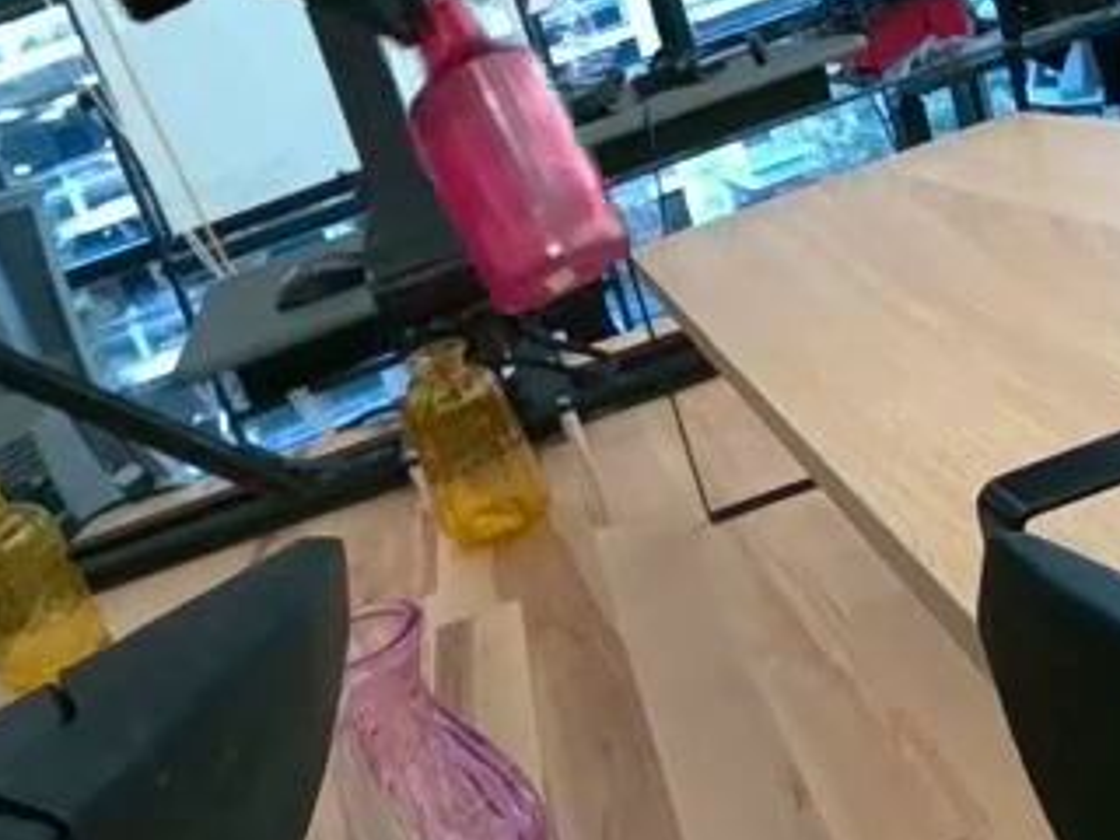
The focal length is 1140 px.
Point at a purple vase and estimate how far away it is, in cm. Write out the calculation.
Position in the image: (456, 789)
Endpoints: (397, 815), (496, 750)
Span in the image = sqrt((496 - 397)^2 + (815 - 750)^2) = 118 px
Physical span: about 4.5 cm
Depth = focal length * physical span / span in the image = 1140 * 4.5 / 118 = 43.5 cm
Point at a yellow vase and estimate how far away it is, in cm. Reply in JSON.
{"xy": [5, 561], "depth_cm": 62.0}
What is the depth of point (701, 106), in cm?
120.9
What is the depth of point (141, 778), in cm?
6.4
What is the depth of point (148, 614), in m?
0.715
